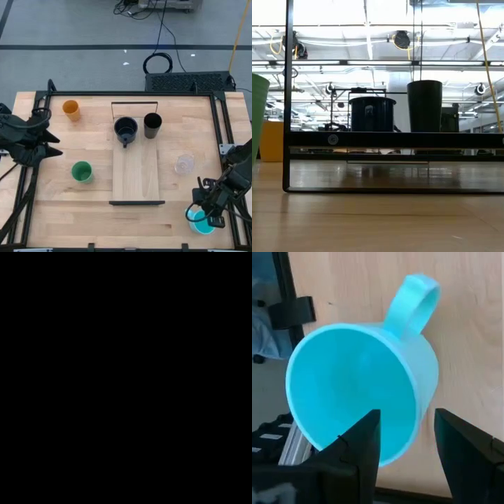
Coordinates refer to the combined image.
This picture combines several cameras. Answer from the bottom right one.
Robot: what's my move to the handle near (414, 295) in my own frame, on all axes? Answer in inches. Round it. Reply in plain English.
I can touch the handle near (414, 295) with my fingertips by moving 0 in right, 2 in up and 1 in forward.
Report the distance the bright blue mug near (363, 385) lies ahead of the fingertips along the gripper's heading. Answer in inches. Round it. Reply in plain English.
Depth-wise, along the approach, the bright blue mug near (363, 385) lies in front of the fingers by 3 in.
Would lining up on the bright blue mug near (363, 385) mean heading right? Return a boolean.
False
